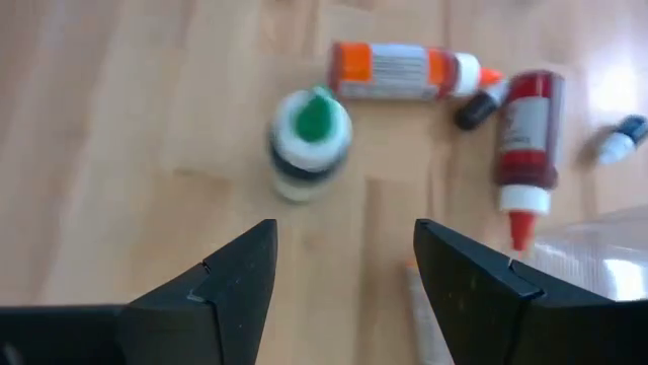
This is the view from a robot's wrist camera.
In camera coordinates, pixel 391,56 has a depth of 0.197 meters.
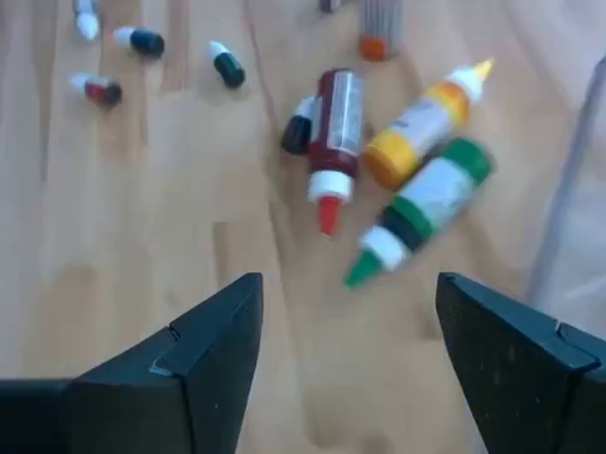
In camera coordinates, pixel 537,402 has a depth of 0.065 meters.
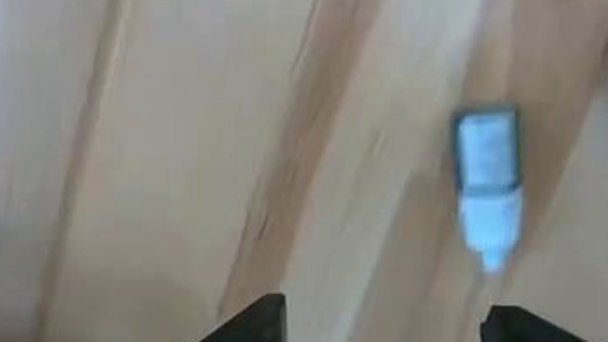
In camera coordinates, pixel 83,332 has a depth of 0.196 meters.
